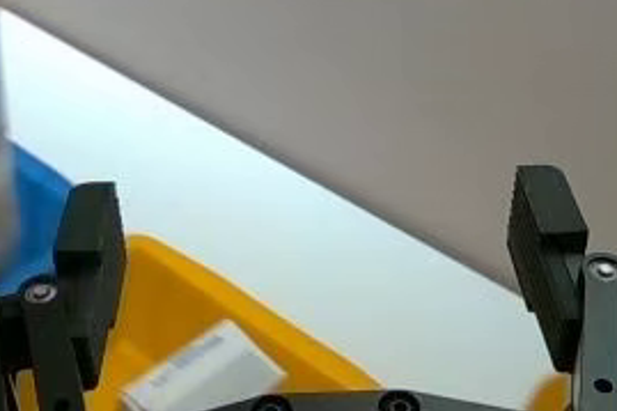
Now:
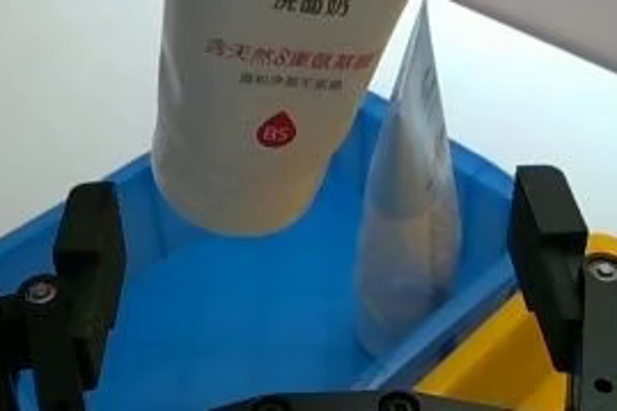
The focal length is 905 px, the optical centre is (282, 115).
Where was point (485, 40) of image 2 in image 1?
[91, 75]
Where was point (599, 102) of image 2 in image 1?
[180, 137]
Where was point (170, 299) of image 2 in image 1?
out of view
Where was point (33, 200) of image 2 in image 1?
out of view
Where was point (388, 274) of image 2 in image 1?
out of view
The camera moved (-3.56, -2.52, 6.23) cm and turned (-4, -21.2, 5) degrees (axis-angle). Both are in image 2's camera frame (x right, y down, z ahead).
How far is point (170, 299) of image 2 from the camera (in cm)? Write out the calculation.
Same point in image 1: out of view, so can't triangulate
Estimated depth ≈ 47.4 cm
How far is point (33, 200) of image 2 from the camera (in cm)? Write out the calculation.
Same point in image 1: out of view, so can't triangulate
Estimated depth ≈ 55.7 cm
